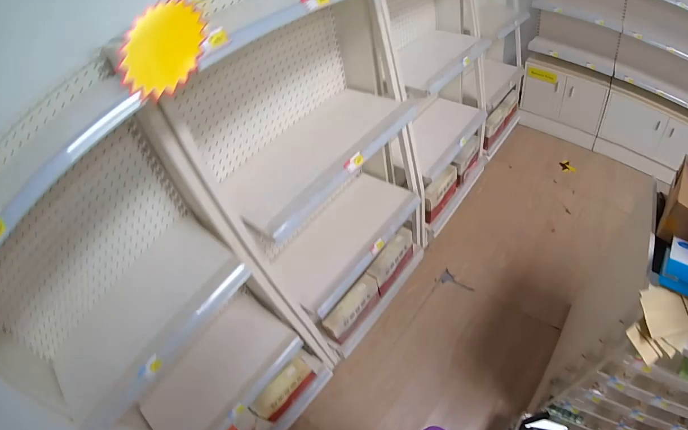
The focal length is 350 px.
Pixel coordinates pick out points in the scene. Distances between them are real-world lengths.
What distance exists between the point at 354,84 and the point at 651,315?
1.125 metres

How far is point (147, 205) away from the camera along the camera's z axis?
2.537ft

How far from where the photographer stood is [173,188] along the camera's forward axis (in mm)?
818

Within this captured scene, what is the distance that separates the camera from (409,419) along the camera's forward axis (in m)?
1.230

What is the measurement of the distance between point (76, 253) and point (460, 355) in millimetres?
1439

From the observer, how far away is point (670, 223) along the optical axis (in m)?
0.541

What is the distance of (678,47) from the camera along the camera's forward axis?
45.82 inches

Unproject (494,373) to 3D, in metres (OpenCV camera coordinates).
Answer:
(0.631, 0.692, 1.281)

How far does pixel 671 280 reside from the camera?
0.463 metres

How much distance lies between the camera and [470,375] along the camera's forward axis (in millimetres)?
1306

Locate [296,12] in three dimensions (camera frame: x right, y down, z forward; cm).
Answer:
(-9.5, -36.7, 55.1)

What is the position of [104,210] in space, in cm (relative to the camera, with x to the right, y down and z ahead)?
(-56.8, -0.6, 67.7)

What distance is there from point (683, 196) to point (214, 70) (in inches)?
46.99

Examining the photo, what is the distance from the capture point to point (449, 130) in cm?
168.0

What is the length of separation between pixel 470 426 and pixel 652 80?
2.393 m

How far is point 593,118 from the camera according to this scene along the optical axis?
1.968 metres
